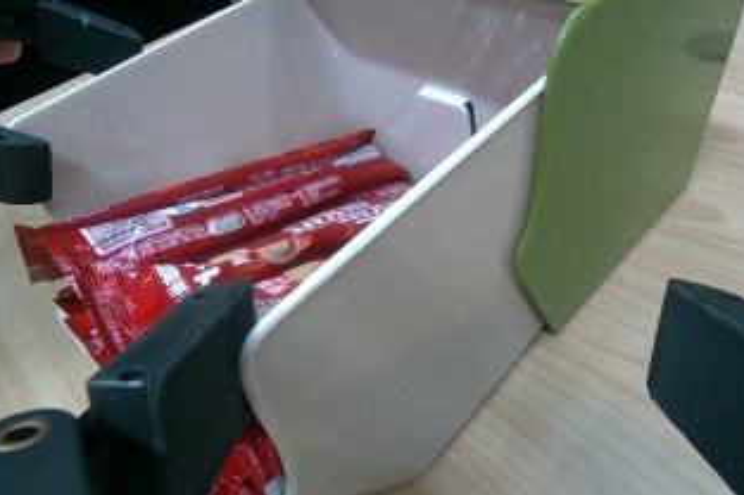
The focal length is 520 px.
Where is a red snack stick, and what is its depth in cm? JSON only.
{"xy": [172, 234], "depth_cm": 16.9}
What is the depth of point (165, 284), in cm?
14.9
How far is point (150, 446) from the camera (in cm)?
6.3
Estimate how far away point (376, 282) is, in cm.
9.4
